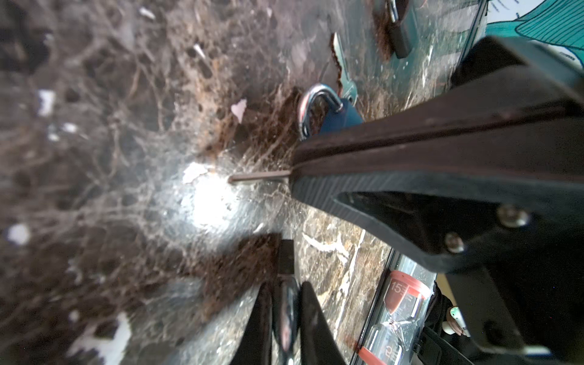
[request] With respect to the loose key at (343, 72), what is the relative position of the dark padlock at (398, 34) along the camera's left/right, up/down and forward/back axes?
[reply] right 4.7cm, up 3.7cm, forward 2.5cm
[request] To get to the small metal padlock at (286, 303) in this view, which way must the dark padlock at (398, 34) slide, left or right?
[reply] left
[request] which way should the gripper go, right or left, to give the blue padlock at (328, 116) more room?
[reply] left
